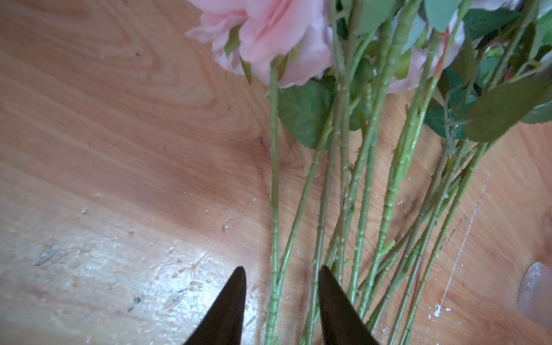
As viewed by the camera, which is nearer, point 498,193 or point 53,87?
point 53,87

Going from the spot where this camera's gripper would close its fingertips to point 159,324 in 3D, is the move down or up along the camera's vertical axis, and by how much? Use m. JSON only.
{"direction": "down", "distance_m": 0.041}

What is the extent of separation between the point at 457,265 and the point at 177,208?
31.1 centimetres

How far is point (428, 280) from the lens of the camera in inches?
8.42

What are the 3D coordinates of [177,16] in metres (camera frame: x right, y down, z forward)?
(-0.058, -0.078, 0.107)

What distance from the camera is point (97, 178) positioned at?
4.00 inches

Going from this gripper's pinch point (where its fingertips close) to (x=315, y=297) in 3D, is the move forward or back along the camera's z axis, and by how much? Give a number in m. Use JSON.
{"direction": "back", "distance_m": 0.022}

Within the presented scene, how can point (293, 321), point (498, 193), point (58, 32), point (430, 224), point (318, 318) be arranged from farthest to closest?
point (498, 193)
point (430, 224)
point (293, 321)
point (58, 32)
point (318, 318)

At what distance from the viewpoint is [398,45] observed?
0.332 feet

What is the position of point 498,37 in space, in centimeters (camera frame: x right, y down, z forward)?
(16.6, -9.1, 14.6)

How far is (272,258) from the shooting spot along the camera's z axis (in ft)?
0.462

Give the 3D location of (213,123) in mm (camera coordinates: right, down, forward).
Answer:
(-41, -24, 119)

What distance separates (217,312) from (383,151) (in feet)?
0.540

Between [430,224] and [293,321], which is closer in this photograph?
[293,321]

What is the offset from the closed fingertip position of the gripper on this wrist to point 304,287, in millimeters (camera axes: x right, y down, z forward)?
(20, 39, 60)

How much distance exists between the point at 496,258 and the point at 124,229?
1.391 feet

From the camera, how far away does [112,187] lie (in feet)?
0.342

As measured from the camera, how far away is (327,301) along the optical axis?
0.225 feet

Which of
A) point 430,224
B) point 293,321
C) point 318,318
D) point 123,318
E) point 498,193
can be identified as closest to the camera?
point 318,318

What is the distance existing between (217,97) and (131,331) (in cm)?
14.0

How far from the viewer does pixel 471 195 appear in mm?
228

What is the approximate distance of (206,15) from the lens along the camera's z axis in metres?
0.072

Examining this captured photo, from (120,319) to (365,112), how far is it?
183 mm

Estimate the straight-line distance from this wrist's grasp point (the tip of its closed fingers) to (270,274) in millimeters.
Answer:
54

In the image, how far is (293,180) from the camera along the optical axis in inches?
5.57

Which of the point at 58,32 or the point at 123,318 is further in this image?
the point at 123,318

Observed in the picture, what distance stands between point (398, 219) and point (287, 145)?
13.5 cm
